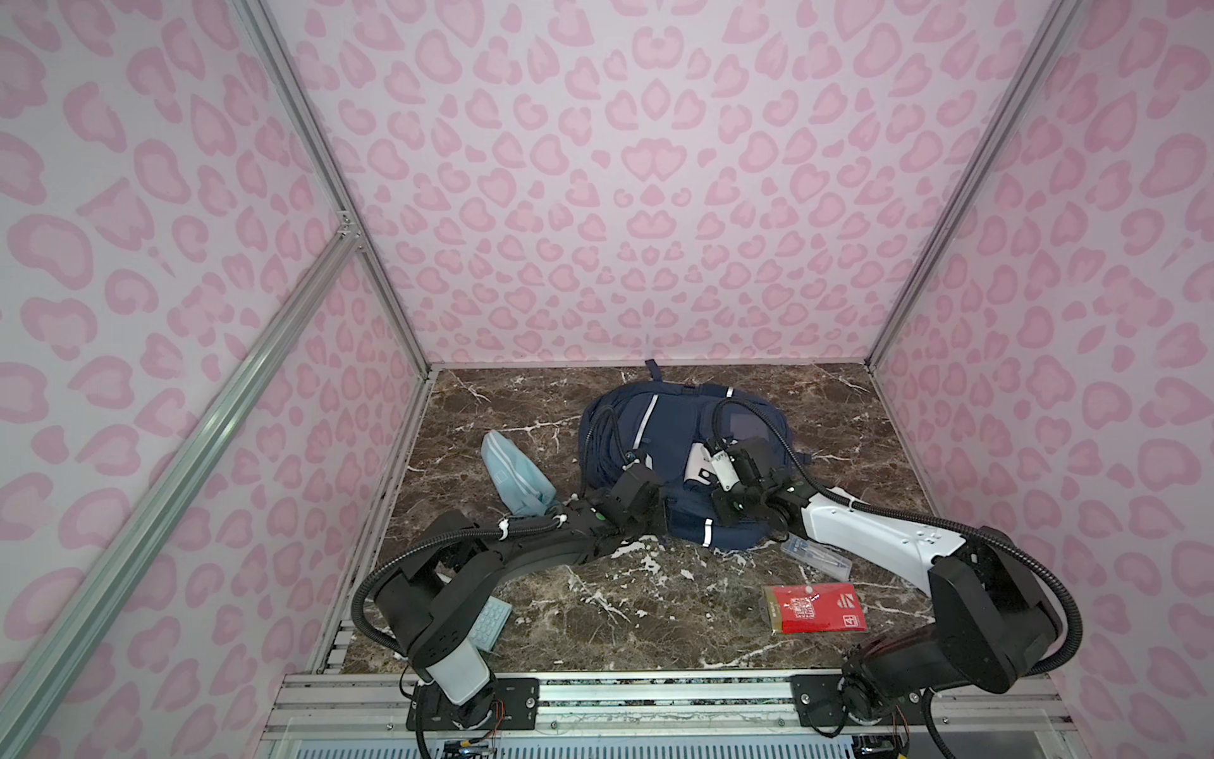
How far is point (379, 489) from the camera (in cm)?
106.1
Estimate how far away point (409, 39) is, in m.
0.748
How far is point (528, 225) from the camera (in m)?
0.980
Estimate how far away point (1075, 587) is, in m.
0.736
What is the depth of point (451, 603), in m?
0.450
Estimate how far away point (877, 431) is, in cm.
109.6
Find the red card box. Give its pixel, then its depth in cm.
(793, 610), 83.5 cm
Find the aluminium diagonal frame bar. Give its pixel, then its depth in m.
(345, 237), 0.913 m
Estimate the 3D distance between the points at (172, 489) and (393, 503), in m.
0.455
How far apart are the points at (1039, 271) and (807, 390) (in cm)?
48.9
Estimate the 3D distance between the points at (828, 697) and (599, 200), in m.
0.970
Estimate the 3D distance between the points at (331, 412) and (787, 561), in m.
0.922
